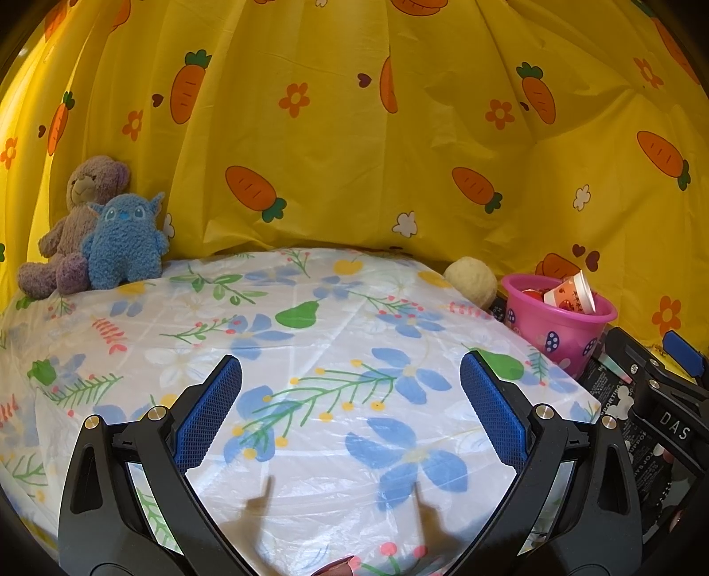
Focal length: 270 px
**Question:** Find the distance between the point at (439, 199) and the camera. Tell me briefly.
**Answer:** From the lens, the point at (439, 199) is about 63.4 cm away.

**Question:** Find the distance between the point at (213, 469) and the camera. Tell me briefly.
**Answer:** From the lens, the point at (213, 469) is about 15.1 cm away.

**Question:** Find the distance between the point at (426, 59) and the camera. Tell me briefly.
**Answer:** From the lens, the point at (426, 59) is about 48.1 cm away.

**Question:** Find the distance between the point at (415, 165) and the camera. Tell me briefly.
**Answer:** From the lens, the point at (415, 165) is about 56.2 cm away.

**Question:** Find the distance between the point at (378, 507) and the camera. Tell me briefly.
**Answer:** From the lens, the point at (378, 507) is about 14.2 cm away.

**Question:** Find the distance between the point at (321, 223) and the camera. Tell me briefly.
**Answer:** From the lens, the point at (321, 223) is about 58.8 cm away.

